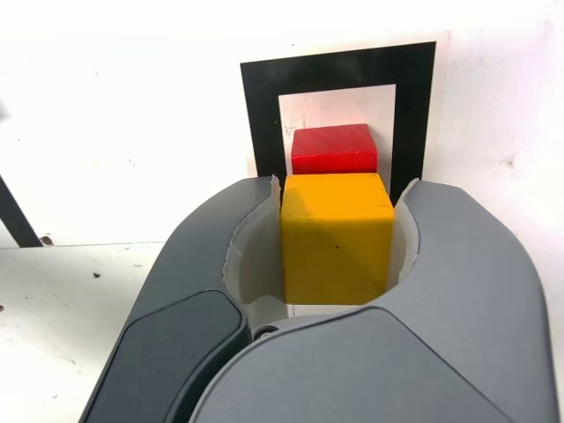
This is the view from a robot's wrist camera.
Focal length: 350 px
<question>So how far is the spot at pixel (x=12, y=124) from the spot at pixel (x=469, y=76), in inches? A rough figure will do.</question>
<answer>10 inches</answer>
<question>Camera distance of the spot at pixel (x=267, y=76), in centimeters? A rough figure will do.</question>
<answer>18 centimeters</answer>
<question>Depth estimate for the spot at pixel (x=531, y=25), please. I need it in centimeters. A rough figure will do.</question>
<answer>16 centimeters</answer>
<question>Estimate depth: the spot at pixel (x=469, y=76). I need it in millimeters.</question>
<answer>173 millimeters</answer>
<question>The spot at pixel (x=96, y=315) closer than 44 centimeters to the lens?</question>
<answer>yes</answer>
